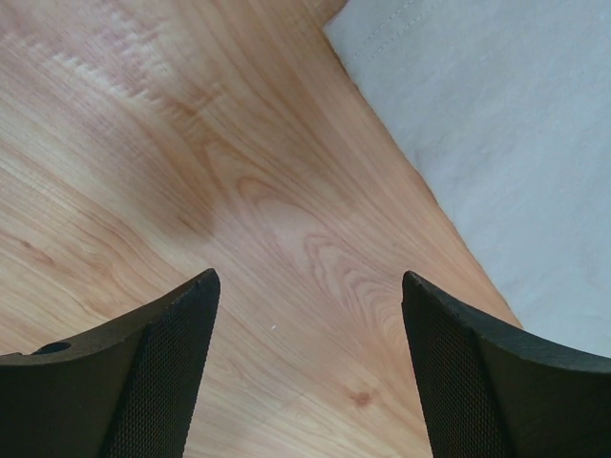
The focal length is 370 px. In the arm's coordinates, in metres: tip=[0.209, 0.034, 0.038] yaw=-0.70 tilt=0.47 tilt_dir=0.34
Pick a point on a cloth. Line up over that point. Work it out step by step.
Cloth: at (489, 90)
Where the gripper would land: (292, 246)
Gap right in the picture ≈ 0.089 m
Gap up in the picture ≈ 0.068 m
Picture right, in the arm's axes = (cos(yaw), sin(yaw)) = (cos(-0.70), sin(-0.70)) = (0.765, -0.644)
Picture up, in the arm's axes = (-sin(yaw), cos(yaw)) = (0.644, 0.765)
Move = gap right × picture right + gap up × picture up = 0.089 × (0.765, -0.644) + 0.068 × (0.644, 0.765) = (0.112, -0.005) m
New position = tip + move = (0.209, 0.034) + (0.112, -0.005) = (0.321, 0.029) m
Length of the move = √(0.112² + (-0.005)²) = 0.112 m
Lined up to begin with (within 0.02 m)? 0.112 ≥ 0.02, so no
